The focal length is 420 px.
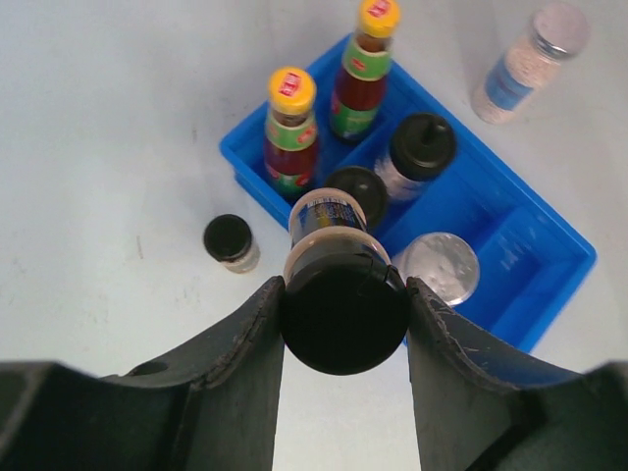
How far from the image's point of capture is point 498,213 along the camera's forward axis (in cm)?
47.0

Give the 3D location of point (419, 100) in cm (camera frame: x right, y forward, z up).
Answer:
(11.1, 43.4, 14.2)

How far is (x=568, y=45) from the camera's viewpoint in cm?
37.9

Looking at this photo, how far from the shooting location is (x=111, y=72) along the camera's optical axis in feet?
1.66

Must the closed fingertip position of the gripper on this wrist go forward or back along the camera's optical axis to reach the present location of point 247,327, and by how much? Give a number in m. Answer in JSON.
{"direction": "back", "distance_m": 0.051}

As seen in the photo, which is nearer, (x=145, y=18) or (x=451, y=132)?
(x=451, y=132)

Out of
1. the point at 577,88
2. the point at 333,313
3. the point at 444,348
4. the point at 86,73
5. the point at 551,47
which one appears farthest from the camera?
the point at 577,88

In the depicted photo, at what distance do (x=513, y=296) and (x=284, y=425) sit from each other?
0.956 feet

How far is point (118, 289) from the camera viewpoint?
1.488 ft

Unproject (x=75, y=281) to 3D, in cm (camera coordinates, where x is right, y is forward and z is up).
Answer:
(-24.4, 45.3, -4.7)

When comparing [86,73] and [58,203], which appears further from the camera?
[86,73]

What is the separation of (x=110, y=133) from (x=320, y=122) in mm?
235

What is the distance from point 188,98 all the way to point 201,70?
40 mm

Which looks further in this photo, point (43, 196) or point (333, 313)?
point (43, 196)

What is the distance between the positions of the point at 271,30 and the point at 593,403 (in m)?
0.57

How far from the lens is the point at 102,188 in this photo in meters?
0.48

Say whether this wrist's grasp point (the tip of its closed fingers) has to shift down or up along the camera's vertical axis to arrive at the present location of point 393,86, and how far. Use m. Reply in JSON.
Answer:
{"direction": "up", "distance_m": 0.179}

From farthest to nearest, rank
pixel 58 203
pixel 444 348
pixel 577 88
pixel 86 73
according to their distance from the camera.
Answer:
pixel 577 88, pixel 86 73, pixel 58 203, pixel 444 348

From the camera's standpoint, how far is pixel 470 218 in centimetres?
48.6

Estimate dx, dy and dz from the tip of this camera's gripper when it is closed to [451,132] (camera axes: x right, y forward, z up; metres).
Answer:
(0.119, 0.239, 0.115)

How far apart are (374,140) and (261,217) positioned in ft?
0.49

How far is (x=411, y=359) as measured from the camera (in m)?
0.13

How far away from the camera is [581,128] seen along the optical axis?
530 millimetres

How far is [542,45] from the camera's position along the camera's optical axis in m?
0.38

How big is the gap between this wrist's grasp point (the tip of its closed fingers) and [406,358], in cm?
33.8

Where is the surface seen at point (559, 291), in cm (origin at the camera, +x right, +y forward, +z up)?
(24.3, 39.5, -5.6)

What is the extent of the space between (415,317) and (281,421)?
0.36 meters
